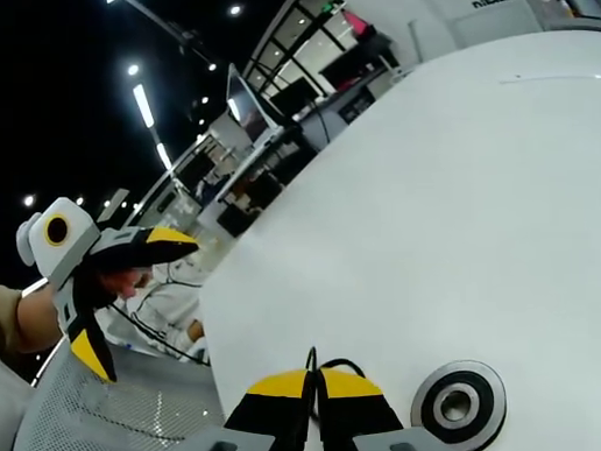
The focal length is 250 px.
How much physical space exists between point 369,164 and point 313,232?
0.135 metres

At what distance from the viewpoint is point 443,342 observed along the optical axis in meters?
0.105

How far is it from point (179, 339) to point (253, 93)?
0.856m

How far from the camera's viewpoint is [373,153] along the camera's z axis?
370 millimetres

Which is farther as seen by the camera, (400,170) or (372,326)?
(400,170)

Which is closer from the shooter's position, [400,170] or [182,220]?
[400,170]

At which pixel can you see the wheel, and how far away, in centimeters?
(459, 403), 6.4 centimeters

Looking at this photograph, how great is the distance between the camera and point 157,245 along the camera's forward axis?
0.567 feet

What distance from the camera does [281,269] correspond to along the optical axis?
296 millimetres

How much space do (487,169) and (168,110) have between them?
4.103 meters

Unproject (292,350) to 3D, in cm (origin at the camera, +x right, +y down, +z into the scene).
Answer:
(-0.7, 10.0, 18.0)

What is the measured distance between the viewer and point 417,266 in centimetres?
15.7

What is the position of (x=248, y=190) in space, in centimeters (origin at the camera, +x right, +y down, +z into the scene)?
(-74.0, -50.3, 345.4)

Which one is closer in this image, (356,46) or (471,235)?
(471,235)

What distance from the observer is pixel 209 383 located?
0.232 meters

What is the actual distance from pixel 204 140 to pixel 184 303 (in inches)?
166.17

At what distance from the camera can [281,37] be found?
312.6 centimetres

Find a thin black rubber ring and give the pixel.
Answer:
[340, 363]

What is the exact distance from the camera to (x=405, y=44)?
61.07 inches
